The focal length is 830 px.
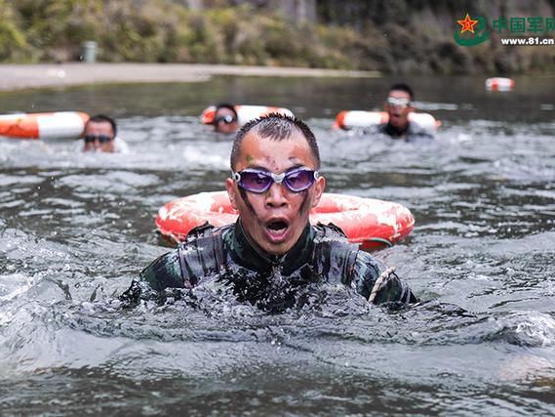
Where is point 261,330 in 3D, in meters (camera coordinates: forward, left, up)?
(3.64, 0.07, -0.54)

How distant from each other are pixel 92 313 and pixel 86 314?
3cm

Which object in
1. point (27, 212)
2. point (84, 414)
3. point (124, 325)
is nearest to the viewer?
point (84, 414)

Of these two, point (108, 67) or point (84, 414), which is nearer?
point (84, 414)

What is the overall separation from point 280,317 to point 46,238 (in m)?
2.98

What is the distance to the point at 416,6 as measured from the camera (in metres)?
46.0

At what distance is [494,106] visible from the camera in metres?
19.5

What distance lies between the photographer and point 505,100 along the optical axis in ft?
72.0

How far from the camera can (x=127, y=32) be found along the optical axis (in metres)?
27.8

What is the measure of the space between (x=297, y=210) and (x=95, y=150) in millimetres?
7106

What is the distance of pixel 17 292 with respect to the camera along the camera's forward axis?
463cm

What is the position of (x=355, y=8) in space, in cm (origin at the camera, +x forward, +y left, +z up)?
(4387, -414, 1061)

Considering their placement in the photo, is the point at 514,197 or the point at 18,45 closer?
the point at 514,197

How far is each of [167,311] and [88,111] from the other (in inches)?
477

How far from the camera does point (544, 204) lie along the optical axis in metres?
7.91

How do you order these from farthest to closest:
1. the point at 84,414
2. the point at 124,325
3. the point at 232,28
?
1. the point at 232,28
2. the point at 124,325
3. the point at 84,414

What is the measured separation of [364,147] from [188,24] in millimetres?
21751

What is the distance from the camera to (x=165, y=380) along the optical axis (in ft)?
10.6

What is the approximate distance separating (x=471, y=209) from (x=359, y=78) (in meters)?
25.2

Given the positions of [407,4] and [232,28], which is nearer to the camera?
[232,28]

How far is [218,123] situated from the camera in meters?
12.3

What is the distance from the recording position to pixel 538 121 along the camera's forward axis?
632 inches

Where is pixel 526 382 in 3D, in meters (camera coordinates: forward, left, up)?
(3.24, -0.97, -0.68)
